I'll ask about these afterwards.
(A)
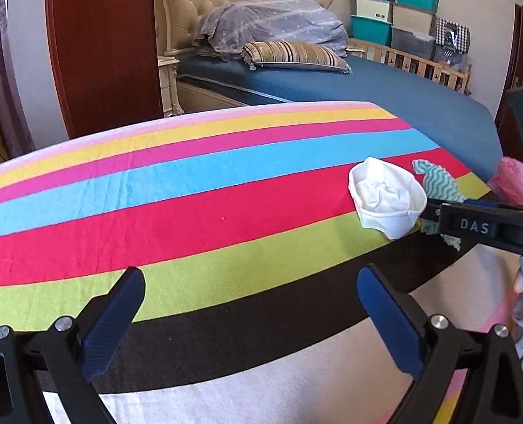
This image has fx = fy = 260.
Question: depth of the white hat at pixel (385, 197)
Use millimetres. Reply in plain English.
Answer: 192 mm.

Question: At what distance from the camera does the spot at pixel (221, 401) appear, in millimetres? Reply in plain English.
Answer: Its depth is about 109 mm.

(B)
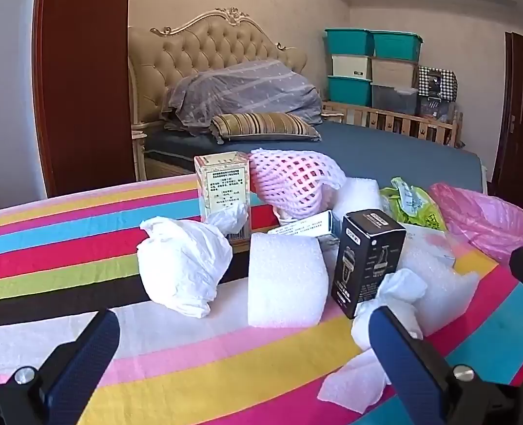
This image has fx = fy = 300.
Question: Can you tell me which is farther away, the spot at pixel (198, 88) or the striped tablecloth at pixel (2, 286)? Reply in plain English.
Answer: The spot at pixel (198, 88) is more distant.

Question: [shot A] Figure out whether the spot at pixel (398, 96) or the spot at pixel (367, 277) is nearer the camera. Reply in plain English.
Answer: That's the spot at pixel (367, 277).

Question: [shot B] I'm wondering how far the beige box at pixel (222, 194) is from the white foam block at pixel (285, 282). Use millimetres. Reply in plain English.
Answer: Estimated: 134 mm.

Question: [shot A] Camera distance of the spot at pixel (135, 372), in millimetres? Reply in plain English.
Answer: The spot at pixel (135, 372) sits about 115 mm away.

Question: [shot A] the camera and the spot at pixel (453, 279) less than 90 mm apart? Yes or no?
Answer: No.

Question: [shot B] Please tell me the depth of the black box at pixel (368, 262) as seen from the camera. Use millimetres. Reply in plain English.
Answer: 217 mm.

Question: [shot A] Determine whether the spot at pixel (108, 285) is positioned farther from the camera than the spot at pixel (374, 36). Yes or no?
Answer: No.

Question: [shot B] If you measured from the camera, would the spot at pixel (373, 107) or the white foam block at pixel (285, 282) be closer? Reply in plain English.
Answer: The nearer one is the white foam block at pixel (285, 282).

